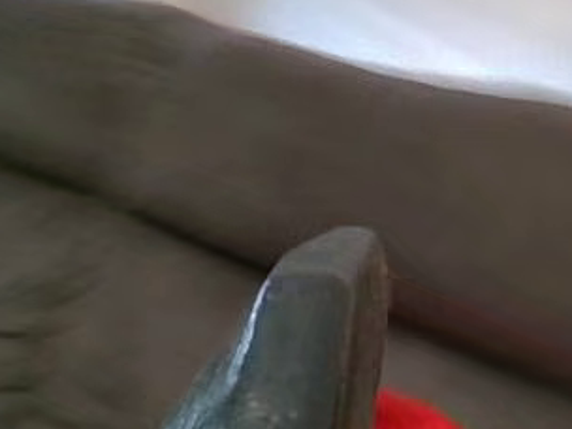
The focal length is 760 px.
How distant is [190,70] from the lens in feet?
2.506

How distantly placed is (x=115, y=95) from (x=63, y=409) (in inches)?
12.81

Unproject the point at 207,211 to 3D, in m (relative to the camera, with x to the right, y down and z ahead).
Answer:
(-0.073, -0.002, 0.739)

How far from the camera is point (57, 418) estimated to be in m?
0.805

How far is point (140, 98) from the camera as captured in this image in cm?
79.2

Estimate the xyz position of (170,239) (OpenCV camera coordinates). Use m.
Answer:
(-0.113, 0.026, 0.774)

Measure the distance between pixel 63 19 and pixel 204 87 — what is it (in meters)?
0.206

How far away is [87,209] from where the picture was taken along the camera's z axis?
842 mm

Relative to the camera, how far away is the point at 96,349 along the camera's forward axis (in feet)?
2.578

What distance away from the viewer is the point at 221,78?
2.443 feet

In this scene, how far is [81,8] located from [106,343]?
0.360 meters

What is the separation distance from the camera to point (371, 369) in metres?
0.072

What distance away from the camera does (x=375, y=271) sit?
83 mm

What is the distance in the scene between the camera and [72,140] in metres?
0.835

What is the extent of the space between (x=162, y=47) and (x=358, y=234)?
2.447 feet

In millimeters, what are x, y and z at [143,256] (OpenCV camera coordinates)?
(-140, 43, 783)
